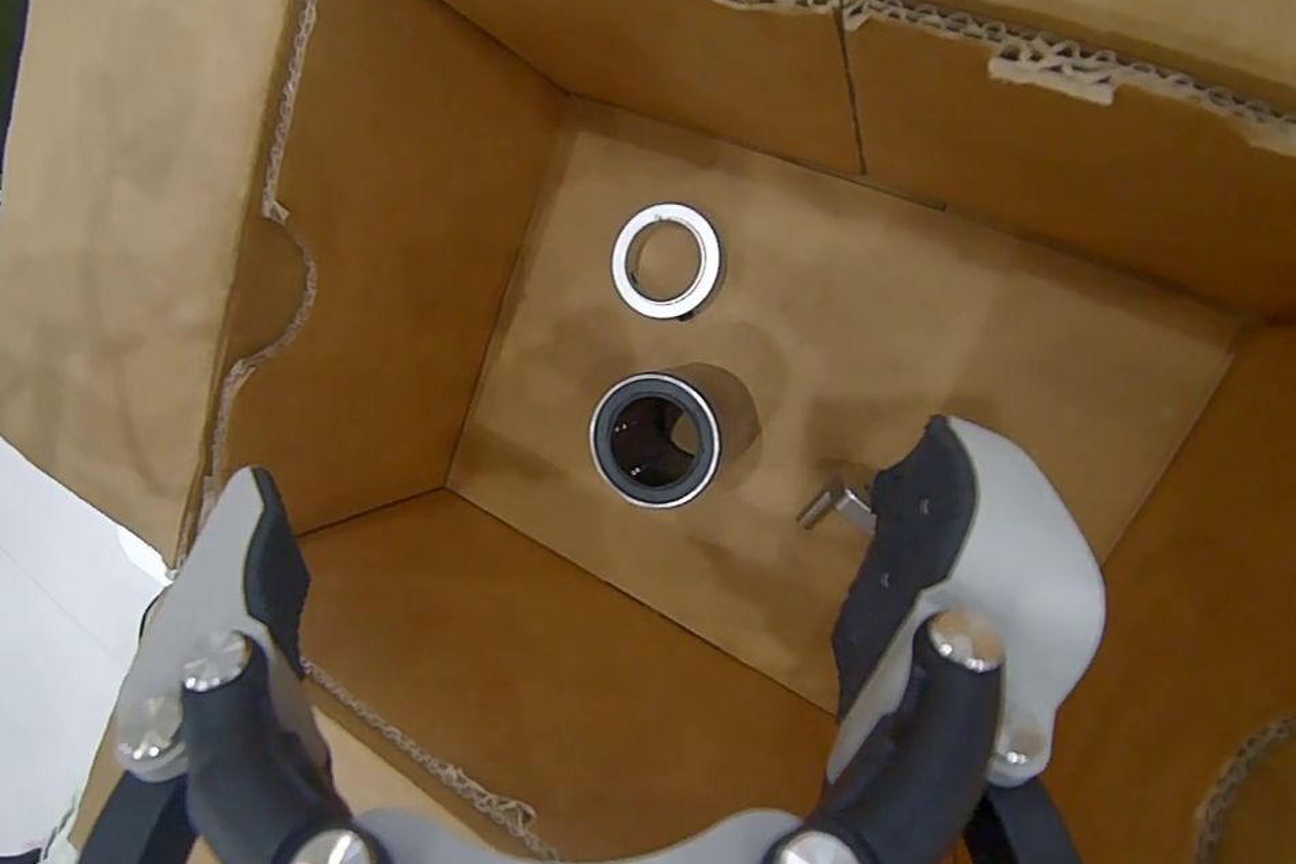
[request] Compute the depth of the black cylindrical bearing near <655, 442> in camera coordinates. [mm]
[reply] ~274 millimeters.
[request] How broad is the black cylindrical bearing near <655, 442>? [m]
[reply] ~0.048 meters.
